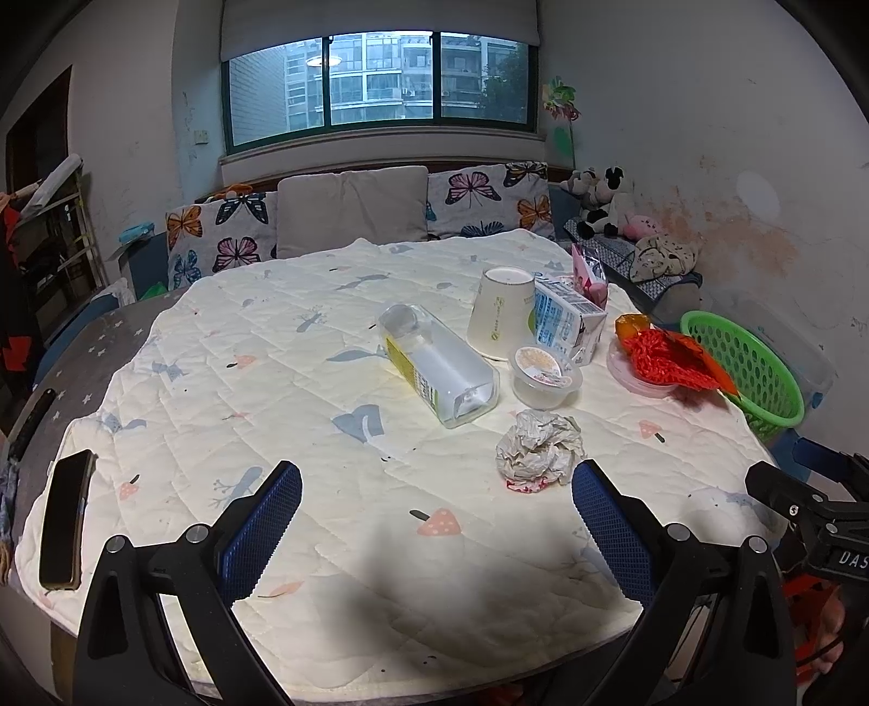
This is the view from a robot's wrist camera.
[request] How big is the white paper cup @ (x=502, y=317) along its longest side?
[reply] 97 millimeters
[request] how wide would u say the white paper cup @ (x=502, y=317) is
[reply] 61 millimeters
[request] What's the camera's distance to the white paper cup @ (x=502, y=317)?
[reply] 313 millimeters
